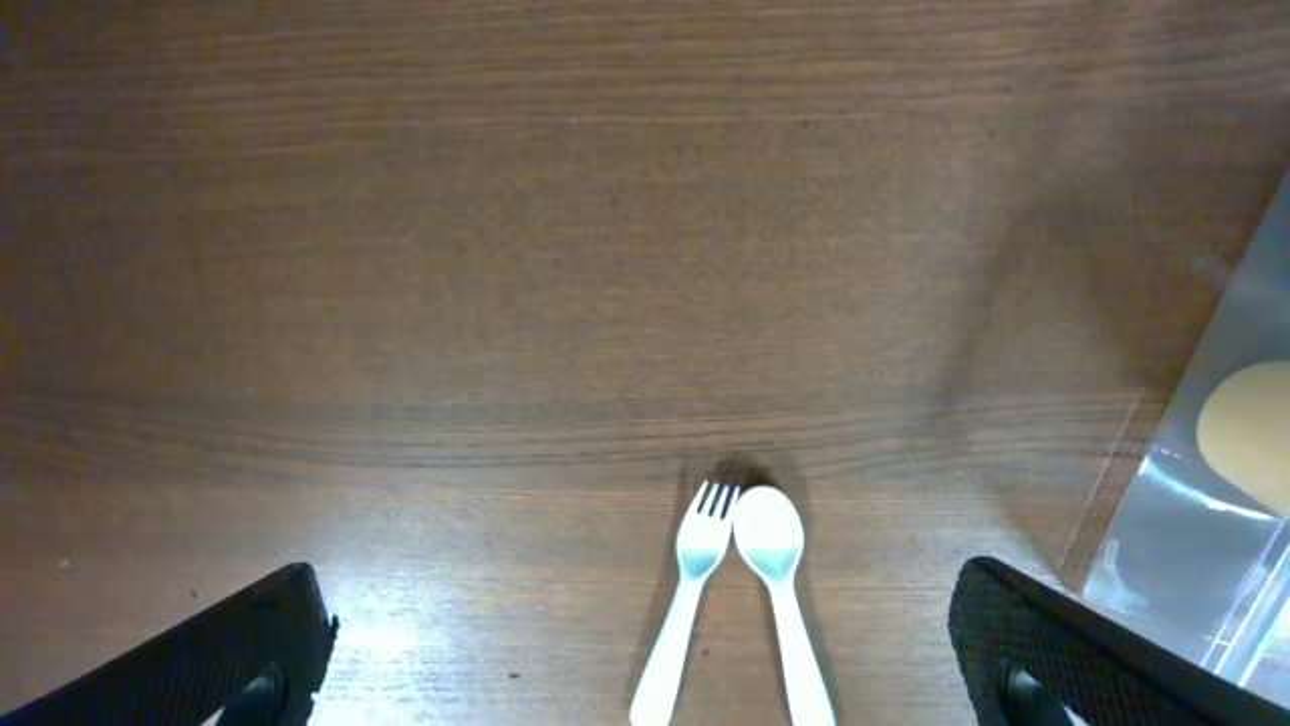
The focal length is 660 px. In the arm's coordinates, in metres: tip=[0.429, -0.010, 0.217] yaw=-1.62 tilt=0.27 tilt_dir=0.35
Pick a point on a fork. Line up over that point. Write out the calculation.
Fork: at (682, 591)
Where the gripper would land: (696, 338)
Gap right in the image ~ -0.003 m
Gap up in the image ~ -0.131 m
Image right, in the arm's axes = (cos(yaw), sin(yaw)) = (cos(-1.62), sin(-1.62)) = (-0.049, -0.999)
Image up, in the arm's axes = (-sin(yaw), cos(yaw)) = (0.999, -0.049)
Move = gap right * image right + gap up * image up = -0.003 * (-0.049, -0.999) + (-0.131) * (0.999, -0.049) = (-0.131, 0.009) m
New position = tip + move = (0.429, -0.010) + (-0.131, 0.009) = (0.298, -0.001) m
Distance to move = sqrt((-0.131)**2 + 0.009**2) = 0.131 m
Lined up before moving (within 0.02 m)? 0.131 >= 0.02, so no
